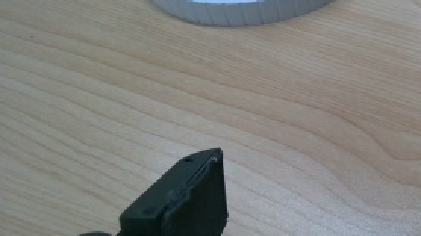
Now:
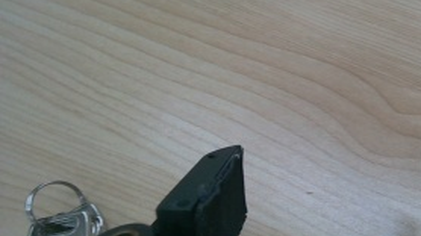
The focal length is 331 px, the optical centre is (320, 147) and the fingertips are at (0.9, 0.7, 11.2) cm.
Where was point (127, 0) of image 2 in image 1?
[112, 53]
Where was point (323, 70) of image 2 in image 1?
[314, 117]
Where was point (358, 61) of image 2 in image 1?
[350, 105]
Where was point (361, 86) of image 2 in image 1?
[354, 133]
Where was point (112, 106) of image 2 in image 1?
[92, 166]
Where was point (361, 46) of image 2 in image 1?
[352, 89]
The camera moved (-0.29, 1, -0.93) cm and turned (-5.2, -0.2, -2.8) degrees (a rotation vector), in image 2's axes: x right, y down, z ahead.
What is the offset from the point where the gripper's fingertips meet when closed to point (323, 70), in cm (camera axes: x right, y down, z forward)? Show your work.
Match in image 1: (314, 117)
Lens distortion: small
Without the rotation = (314, 117) rotated by (5.2, 0.2, 2.8) degrees = (317, 86)
Shift in y = 86 - 70 = 16 px
Pixels from centre = 86 - 147 = -61 px
Depth = (focal length * move down - pixels from centre * move ahead) / shift = (331 * 1 - (-61) * (-0.93)) / 16 = (331 - 56.73) / 16 = 274.27 / 16 = 17.1 cm
Right of the camera = (x - centre x) * depth / focal length = (323 - 320) * 17.1 / 331 = 0.2 cm
Down from the camera = (y - centre y) * depth / focal length = (70 - 147) * 17.1 / 331 = -4.0 cm
Offset = (right, down, depth) - fingertips = (0.2, -4.0, 17.1) - (0.9, 0.7, 11.2) = (-0.7, -4.7, 5.9) cm
Between the fingers? no
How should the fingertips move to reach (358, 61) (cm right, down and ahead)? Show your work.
Match in image 1: (350, 105)
Lens distortion: small
Without the rotation = (350, 105) rotated by (5.2, 0.2, 2.8) degrees = (354, 76)
Shift in y = 76 - 61 = 15 px
Pixels from centre = 76 - 147 = -71 px
Depth = (focal length * move down - pixels from centre * move ahead) / shift = (331 * 1 - (-71) * (-0.93)) / 15 = (331 - 66.03) / 15 = 264.97 / 15 = 17.7 cm
Right of the camera = (x - centre x) * depth / focal length = (358 - 320) * 17.7 / 331 = 2.0 cm
Down from the camera = (y - centre y) * depth / focal length = (61 - 147) * 17.7 / 331 = -4.6 cm
Offset = (right, down, depth) - fingertips = (2.0, -4.6, 17.7) - (0.9, 0.7, 11.2) = (1.1, -5.3, 6.5) cm
Between the fingers? no
